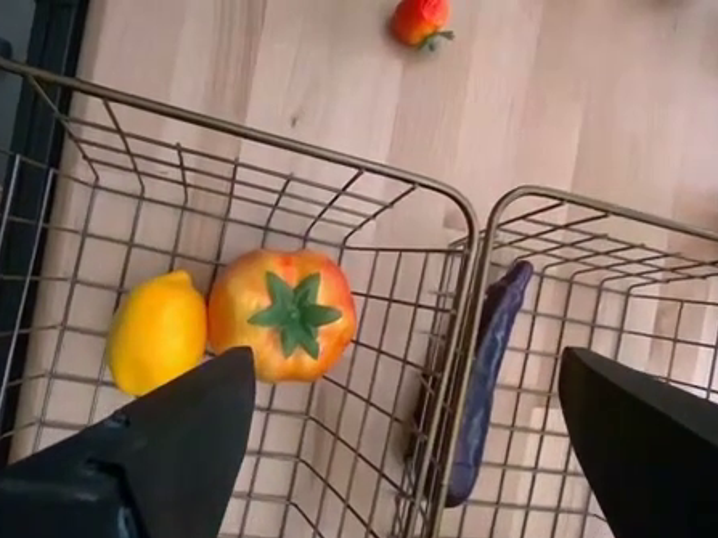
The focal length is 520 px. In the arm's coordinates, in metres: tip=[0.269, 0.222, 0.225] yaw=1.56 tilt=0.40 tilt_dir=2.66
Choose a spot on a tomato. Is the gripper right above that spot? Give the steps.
Tomato: pixel (283, 307)
Spot straight below the gripper: (323, 321)
Error right in the image ≈ -0.021 m
Error up in the image ≈ 0.008 m
Image right, in the arm's axes = (cos(yaw), sin(yaw)) = (cos(1.56), sin(1.56)) = (0.011, 1.000)
Image up, in the arm's axes = (-sin(yaw), cos(yaw)) = (-1.000, 0.011)
Move = error right * image right + error up * image up = -0.021 * (0.011, 1.000) + 0.008 * (-1.000, 0.011) = (-0.008, -0.021) m
Goal = tip + move = (0.269, 0.222) + (-0.008, -0.021) = (0.261, 0.201) m
Distance to move = sqrt((-0.008)^2 + (-0.021)^2) = 0.022 m
Lined up (within 0.02 m)? 0.022 >= 0.02, so no
